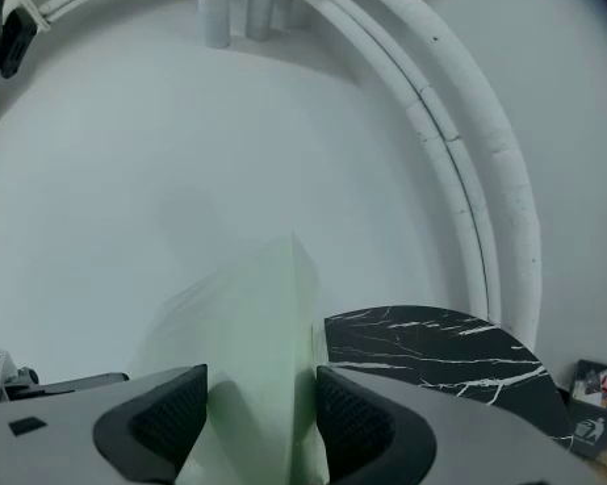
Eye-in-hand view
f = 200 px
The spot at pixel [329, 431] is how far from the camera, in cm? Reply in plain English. The spot at pixel [329, 431] appears at a camera distance of 6.9 centimetres.
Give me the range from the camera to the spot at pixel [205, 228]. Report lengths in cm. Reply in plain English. The spot at pixel [205, 228] has a depth from the camera of 60.5 centimetres.
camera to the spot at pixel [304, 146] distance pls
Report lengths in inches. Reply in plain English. Looking through the camera, the spot at pixel [304, 146] is about 28.7 inches away.
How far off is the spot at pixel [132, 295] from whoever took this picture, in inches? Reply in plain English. The spot at pixel [132, 295] is at a depth of 19.8 inches.
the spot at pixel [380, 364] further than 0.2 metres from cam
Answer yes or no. yes
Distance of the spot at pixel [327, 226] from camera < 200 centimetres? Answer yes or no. yes
